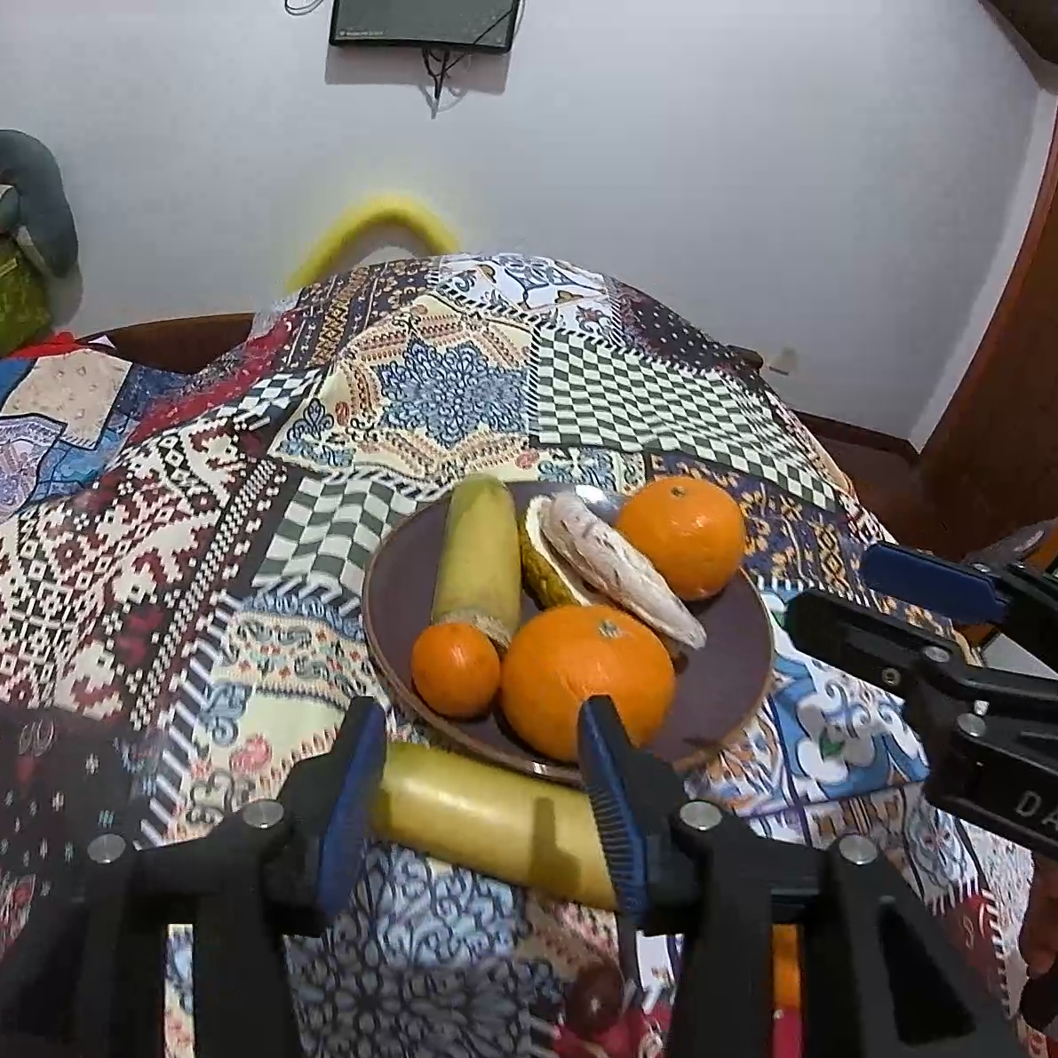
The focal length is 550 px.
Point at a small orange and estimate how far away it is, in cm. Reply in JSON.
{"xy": [456, 667], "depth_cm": 18.3}
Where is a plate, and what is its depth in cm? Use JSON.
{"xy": [722, 683], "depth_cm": 22.5}
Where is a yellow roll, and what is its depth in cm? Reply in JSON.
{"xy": [529, 831], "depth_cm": 16.1}
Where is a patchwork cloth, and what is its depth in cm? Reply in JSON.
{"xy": [135, 647], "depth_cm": 19.7}
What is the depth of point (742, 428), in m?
0.43
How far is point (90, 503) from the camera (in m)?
0.24
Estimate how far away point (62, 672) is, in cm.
18.2
